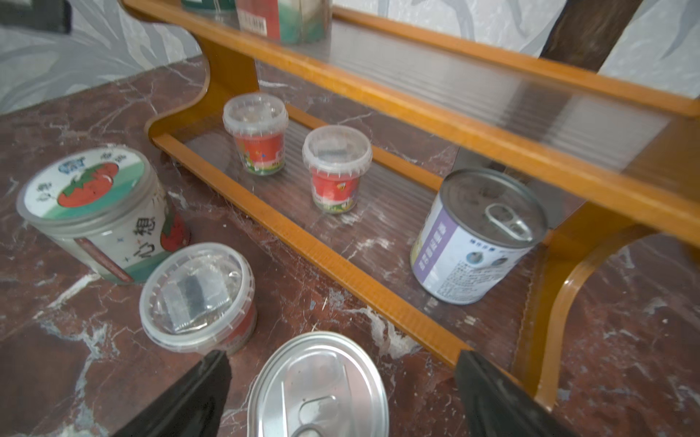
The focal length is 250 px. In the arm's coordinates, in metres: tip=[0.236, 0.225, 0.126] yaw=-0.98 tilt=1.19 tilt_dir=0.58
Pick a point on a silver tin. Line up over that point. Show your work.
Silver tin: pixel (318, 386)
Where the gripper would land: (339, 391)
Offset right in the picture ≈ -0.012 m
Offset up in the picture ≈ 0.002 m
Picture right, in the arm's axes = (cos(yaw), sin(yaw)) = (cos(-0.98), sin(-0.98)) = (0.557, -0.830)
Picture up, in the arm's axes = (-sin(yaw), cos(yaw)) = (0.830, 0.557)
Move = offset right × picture right + offset up × picture up = -0.012 × (0.557, -0.830) + 0.002 × (0.830, 0.557) = (-0.005, 0.011) m
Target = tip + move = (0.236, 0.225) + (-0.005, 0.011) = (0.231, 0.236) m
Length of the move = √((-0.005)² + 0.011²) = 0.012 m
Lined up before moving (within 0.02 m)? 0.012 < 0.02, so yes
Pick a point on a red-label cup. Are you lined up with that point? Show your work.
Red-label cup: pixel (254, 136)
Where the gripper would land: (339, 391)
Offset right in the picture ≈ -0.093 m
Offset up in the picture ≈ 0.208 m
Picture right, in the arm's axes = (cos(yaw), sin(yaw)) = (cos(-0.98), sin(-0.98)) = (0.557, -0.830)
Picture up, in the arm's axes = (-sin(yaw), cos(yaw)) = (0.830, 0.557)
Move = offset right × picture right + offset up × picture up = -0.093 × (0.557, -0.830) + 0.208 × (0.830, 0.557) = (0.121, 0.193) m
Target = tip + move = (0.236, 0.225) + (0.121, 0.193) = (0.357, 0.418) m
Length of the move = √(0.121² + 0.193²) = 0.228 m
Lined up (within 0.02 m)? 0.228 ≥ 0.02, so no
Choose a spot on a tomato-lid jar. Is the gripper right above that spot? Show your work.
Tomato-lid jar: pixel (95, 211)
Where the gripper would land: (339, 391)
Offset right in the picture ≈ -0.175 m
Offset up in the picture ≈ 0.093 m
Picture right, in the arm's axes = (cos(yaw), sin(yaw)) = (cos(-0.98), sin(-0.98)) = (0.557, -0.830)
Picture up, in the arm's axes = (-sin(yaw), cos(yaw)) = (0.830, 0.557)
Move = offset right × picture right + offset up × picture up = -0.175 × (0.557, -0.830) + 0.093 × (0.830, 0.557) = (-0.020, 0.197) m
Target = tip + move = (0.236, 0.225) + (-0.020, 0.197) = (0.216, 0.422) m
Length of the move = √((-0.020)² + 0.197²) = 0.198 m
Lined up (within 0.02 m)? 0.198 ≥ 0.02, so no
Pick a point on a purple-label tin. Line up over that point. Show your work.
Purple-label tin: pixel (477, 234)
Where the gripper would land: (339, 391)
Offset right in the picture ≈ 0.089 m
Offset up in the picture ≈ 0.077 m
Picture right, in the arm's axes = (cos(yaw), sin(yaw)) = (cos(-0.98), sin(-0.98)) = (0.557, -0.830)
Picture up, in the arm's axes = (-sin(yaw), cos(yaw)) = (0.830, 0.557)
Move = offset right × picture right + offset up × picture up = 0.089 × (0.557, -0.830) + 0.077 × (0.830, 0.557) = (0.113, -0.031) m
Target = tip + move = (0.236, 0.225) + (0.113, -0.031) = (0.349, 0.194) m
Length of the move = √(0.113² + (-0.031)²) = 0.117 m
Lined up before moving (within 0.02 m)? 0.117 ≥ 0.02, so no
